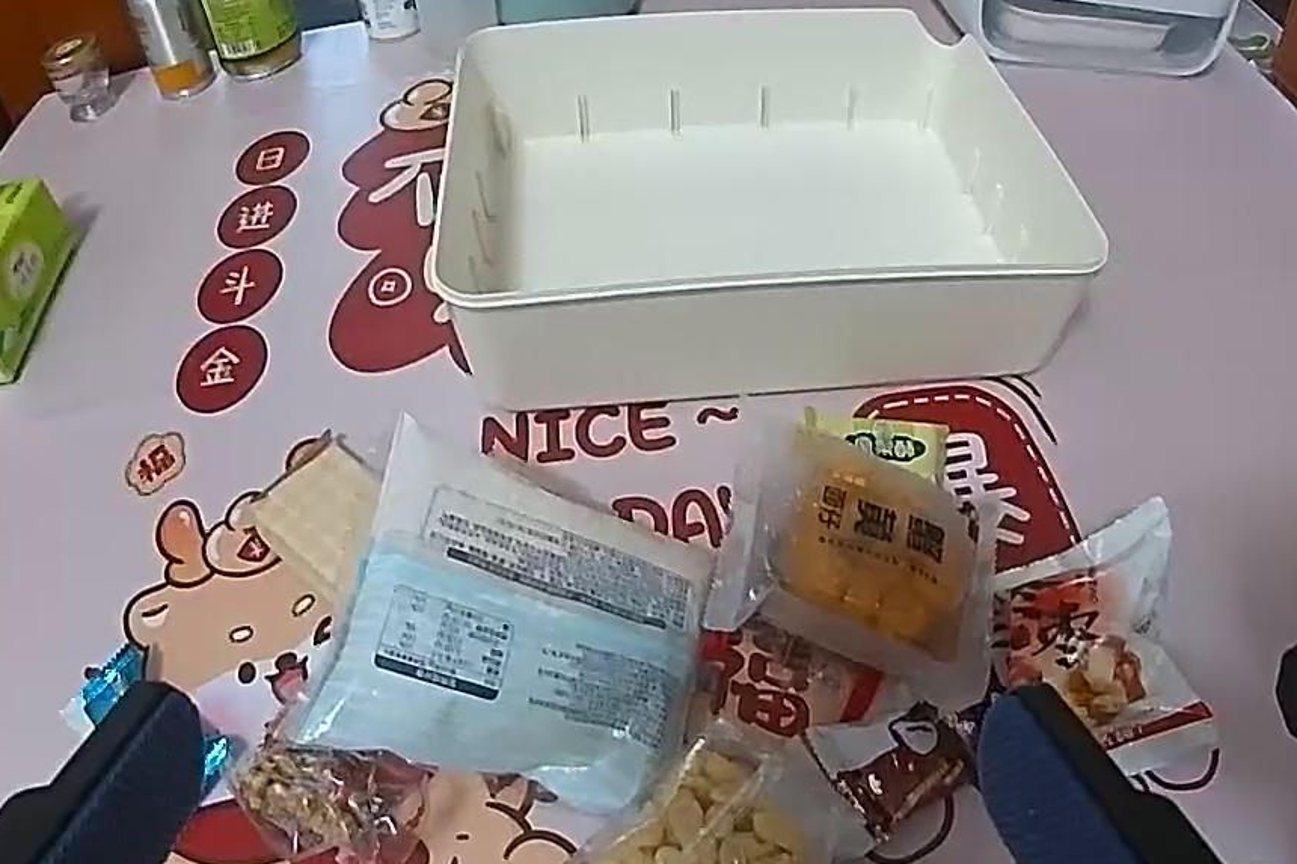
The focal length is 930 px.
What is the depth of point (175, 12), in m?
0.639
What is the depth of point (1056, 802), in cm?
8.6
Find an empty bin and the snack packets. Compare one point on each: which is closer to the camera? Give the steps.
Empty bin: pixel (762, 297), depth ≈ 38.8 cm
Snack packets: pixel (664, 661), depth ≈ 33.1 cm
Compare the depths: 33.1 < 38.8
Closer to the camera: snack packets
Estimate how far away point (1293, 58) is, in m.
1.712
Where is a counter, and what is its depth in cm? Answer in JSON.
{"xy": [1267, 343], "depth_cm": 44.6}
